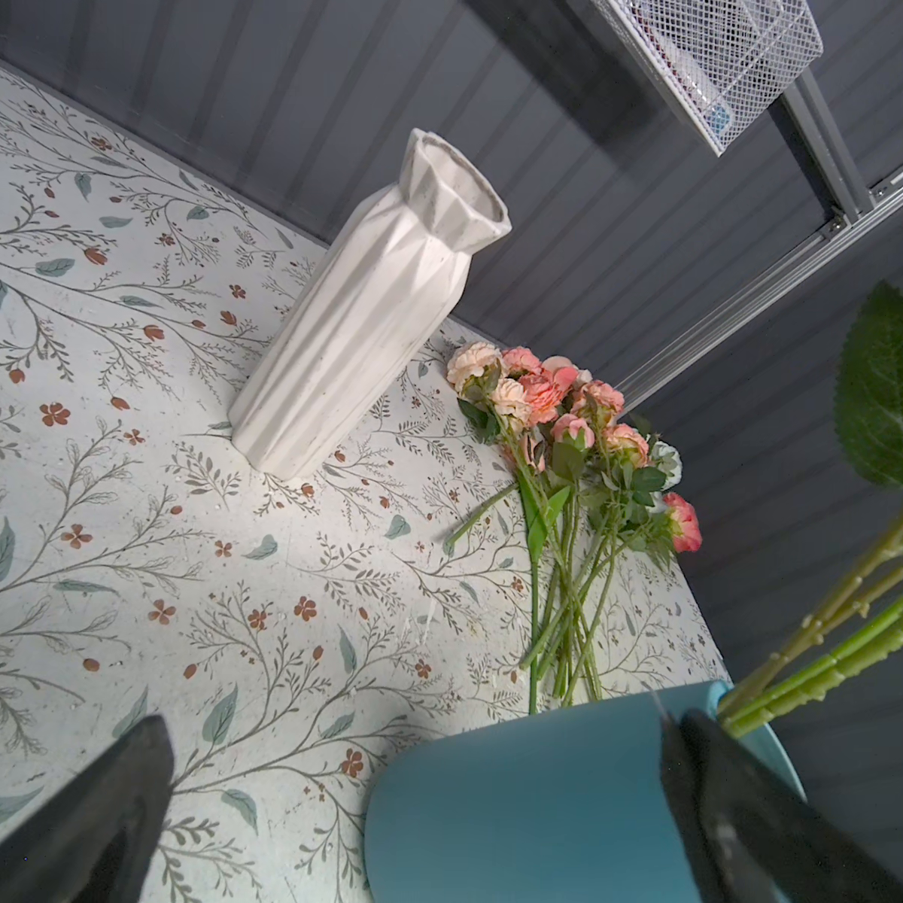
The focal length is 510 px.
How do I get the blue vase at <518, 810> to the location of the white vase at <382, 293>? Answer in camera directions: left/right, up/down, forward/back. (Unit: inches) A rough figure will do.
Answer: 3 in left, 9 in up, 2 in forward
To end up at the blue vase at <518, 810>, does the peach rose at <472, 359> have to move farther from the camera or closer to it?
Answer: closer
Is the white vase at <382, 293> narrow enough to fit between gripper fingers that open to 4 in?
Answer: yes
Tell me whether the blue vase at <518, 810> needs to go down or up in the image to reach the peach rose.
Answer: up
